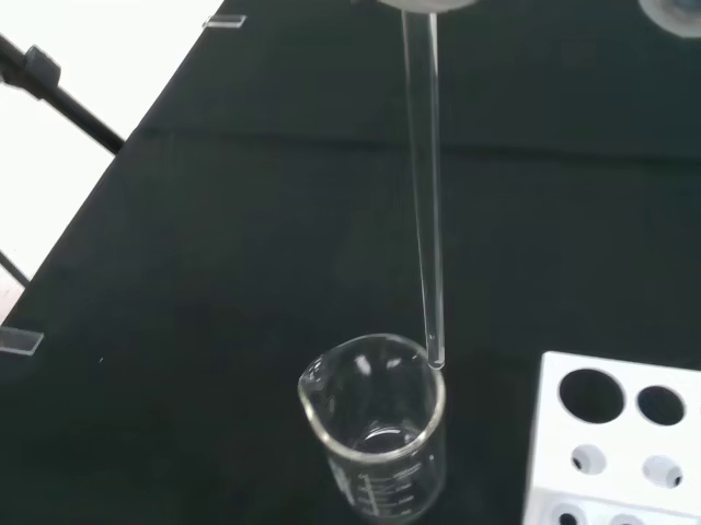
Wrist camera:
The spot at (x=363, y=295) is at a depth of 0.488 metres.
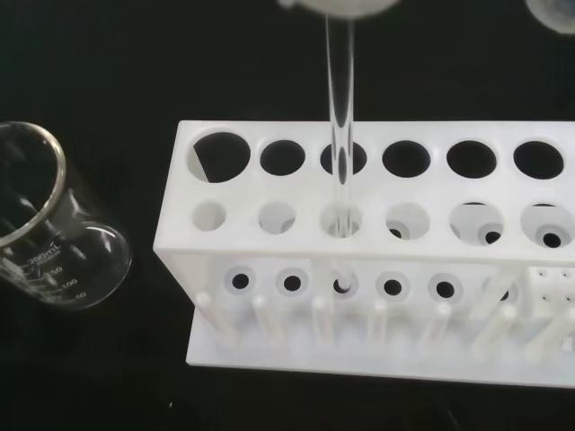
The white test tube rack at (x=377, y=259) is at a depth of 0.235 metres.
